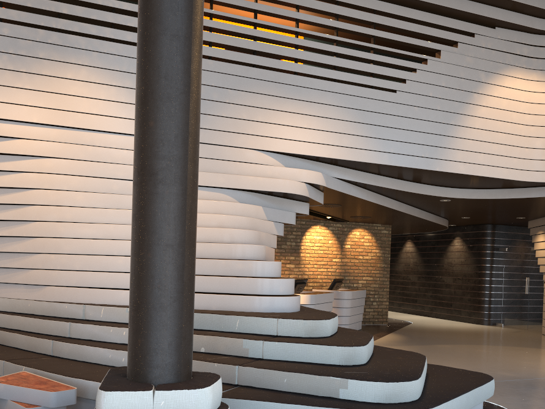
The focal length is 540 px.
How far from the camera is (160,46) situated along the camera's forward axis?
309cm

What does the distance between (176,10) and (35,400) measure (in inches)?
118

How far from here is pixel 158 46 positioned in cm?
309

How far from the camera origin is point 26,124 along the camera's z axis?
6.08m

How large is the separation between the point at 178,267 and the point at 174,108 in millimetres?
875

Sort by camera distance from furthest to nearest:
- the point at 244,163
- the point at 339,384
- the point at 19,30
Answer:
1. the point at 244,163
2. the point at 19,30
3. the point at 339,384

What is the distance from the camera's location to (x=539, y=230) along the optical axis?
504 inches

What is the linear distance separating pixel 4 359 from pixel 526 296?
12246 millimetres

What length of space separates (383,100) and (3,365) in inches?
233

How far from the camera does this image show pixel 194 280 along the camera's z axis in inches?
123

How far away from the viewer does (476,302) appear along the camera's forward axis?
14459 millimetres

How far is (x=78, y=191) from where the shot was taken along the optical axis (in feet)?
20.5

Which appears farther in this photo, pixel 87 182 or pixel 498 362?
pixel 498 362

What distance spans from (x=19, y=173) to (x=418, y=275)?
13328 millimetres

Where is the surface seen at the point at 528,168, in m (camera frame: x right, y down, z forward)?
(4.10, -0.56, 8.90)

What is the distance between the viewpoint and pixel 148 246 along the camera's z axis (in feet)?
9.73

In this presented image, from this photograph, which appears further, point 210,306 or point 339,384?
point 210,306

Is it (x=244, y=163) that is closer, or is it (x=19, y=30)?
(x=19, y=30)

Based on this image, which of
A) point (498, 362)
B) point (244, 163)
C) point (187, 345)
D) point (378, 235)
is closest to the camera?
point (187, 345)

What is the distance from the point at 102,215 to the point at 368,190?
466 centimetres

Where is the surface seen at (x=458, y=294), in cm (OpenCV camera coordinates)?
(524, 254, 1512)

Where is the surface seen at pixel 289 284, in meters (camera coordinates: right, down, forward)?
(0.18, 0.85, 5.68)

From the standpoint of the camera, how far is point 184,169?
3060 mm
